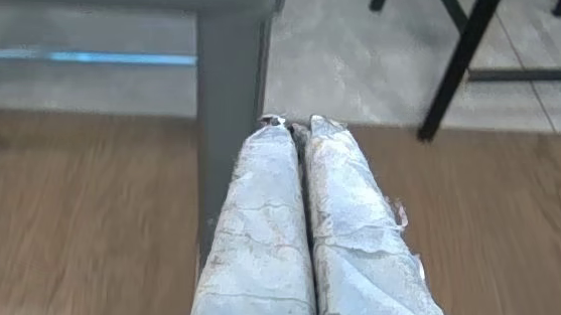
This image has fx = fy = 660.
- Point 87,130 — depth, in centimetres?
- The camera sees point 87,130 at a depth of 101.6 centimetres.
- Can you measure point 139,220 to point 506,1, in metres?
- The segment joining point 139,220 and point 506,1 has a length of 0.953 metres.
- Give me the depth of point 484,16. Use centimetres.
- Point 484,16 is at a depth of 95.6 centimetres.
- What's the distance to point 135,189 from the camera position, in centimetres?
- The z-distance from the camera to point 135,189 is 94.7 centimetres.
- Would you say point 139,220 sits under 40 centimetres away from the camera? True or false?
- false
